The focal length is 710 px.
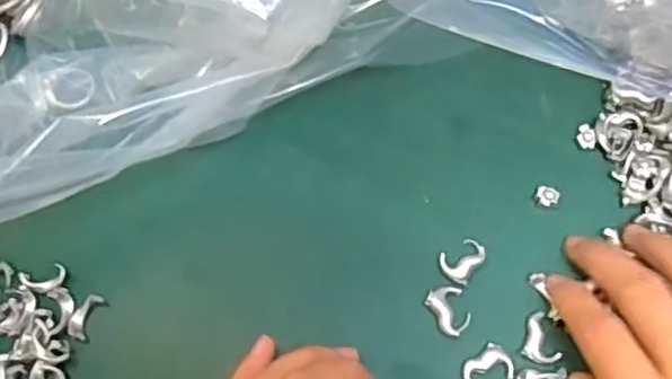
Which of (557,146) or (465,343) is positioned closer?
(465,343)

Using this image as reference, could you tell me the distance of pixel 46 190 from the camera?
25.2cm

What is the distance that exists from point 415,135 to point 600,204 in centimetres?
8.4

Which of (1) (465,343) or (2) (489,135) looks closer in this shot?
(1) (465,343)

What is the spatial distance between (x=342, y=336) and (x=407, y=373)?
0.03m

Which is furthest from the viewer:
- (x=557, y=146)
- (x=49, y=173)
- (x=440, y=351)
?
(x=557, y=146)

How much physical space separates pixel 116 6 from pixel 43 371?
14.6 centimetres

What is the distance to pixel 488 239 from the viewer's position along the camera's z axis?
296mm

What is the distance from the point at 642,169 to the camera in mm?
304

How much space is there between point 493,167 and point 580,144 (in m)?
0.04

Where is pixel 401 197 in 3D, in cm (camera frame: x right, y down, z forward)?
(2.8, 0.4, 30.4)

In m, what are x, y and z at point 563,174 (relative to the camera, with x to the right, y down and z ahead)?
(0.099, -0.007, 0.307)

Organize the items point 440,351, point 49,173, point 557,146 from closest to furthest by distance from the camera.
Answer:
point 49,173 < point 440,351 < point 557,146

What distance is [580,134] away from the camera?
312 mm

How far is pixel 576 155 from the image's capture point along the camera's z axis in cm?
31.0

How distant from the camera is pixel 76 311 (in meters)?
0.28

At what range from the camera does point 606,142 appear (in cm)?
30.9

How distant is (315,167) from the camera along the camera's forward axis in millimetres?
307

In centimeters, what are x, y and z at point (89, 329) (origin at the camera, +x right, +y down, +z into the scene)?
(-9.9, 5.6, 28.3)

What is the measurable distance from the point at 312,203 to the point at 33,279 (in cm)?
11.9

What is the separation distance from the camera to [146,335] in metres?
0.28

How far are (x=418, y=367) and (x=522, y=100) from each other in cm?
12.8

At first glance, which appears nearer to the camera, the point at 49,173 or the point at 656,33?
the point at 49,173
